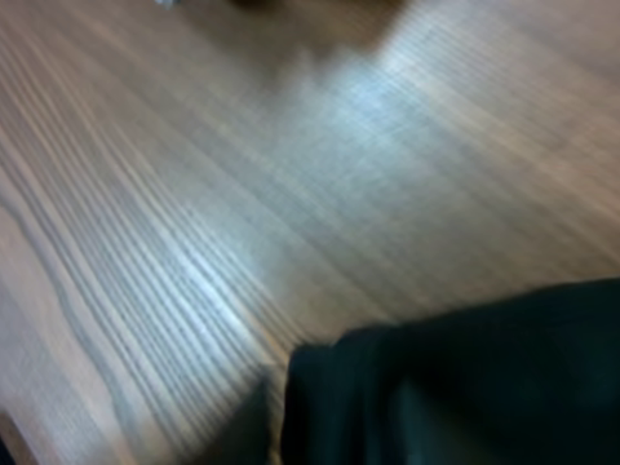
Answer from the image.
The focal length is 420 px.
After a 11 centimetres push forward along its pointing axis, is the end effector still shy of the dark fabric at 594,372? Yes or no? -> No
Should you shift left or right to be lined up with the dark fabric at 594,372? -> Right
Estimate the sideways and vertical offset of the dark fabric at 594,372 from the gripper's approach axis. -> 9.6 centimetres to the right, then 4.4 centimetres down
